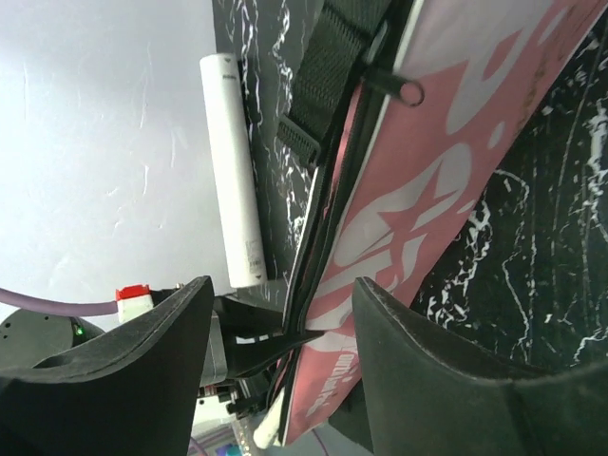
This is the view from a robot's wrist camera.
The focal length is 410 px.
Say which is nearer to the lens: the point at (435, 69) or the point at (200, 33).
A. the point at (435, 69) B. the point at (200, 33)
A

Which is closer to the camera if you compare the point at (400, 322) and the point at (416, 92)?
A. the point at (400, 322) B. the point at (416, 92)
A

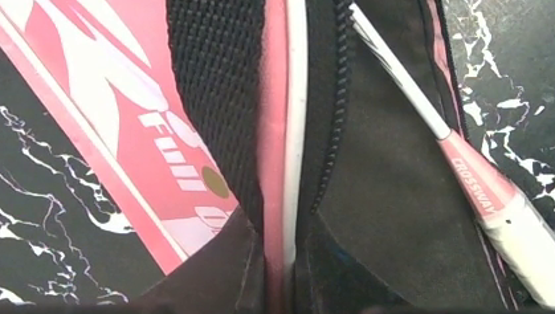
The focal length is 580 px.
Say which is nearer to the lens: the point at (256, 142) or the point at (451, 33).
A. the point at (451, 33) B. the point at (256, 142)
B

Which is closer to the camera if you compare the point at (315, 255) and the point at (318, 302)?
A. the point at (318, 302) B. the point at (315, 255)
A

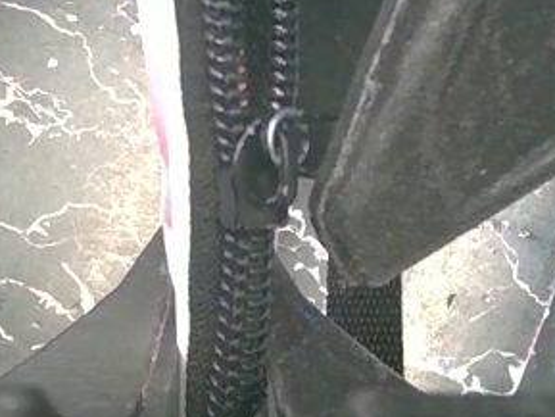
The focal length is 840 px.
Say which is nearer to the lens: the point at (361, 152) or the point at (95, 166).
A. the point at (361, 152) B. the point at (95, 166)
A

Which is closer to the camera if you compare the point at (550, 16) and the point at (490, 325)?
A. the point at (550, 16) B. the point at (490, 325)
A

